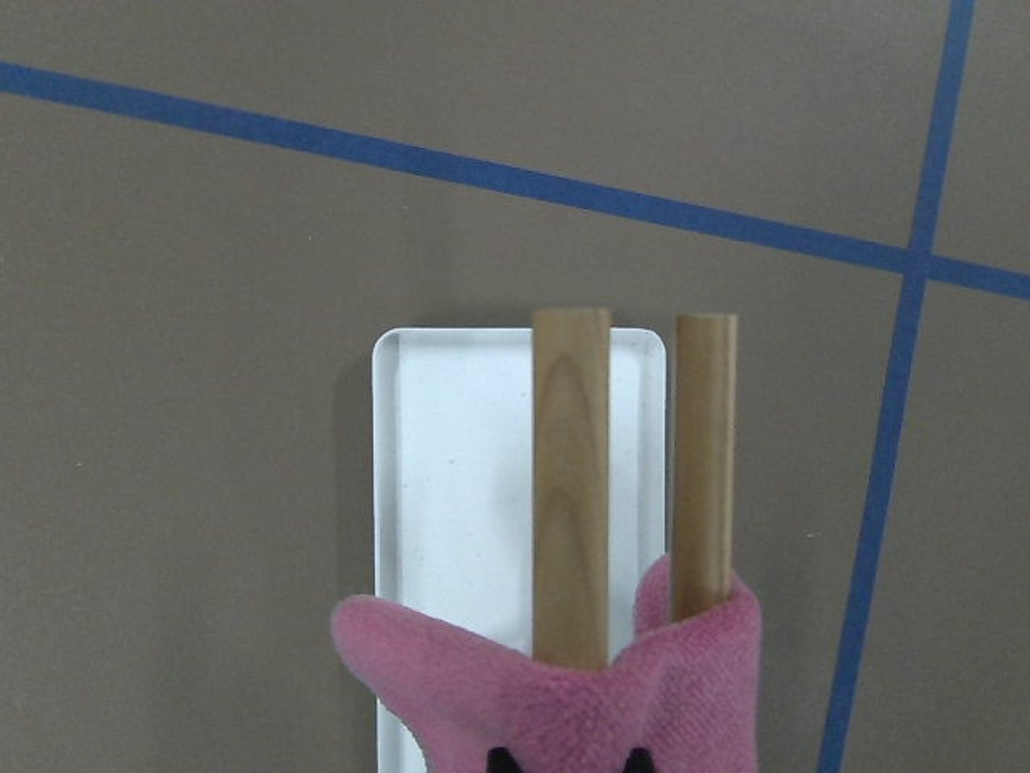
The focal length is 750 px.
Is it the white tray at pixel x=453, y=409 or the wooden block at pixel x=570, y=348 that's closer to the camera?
wooden block

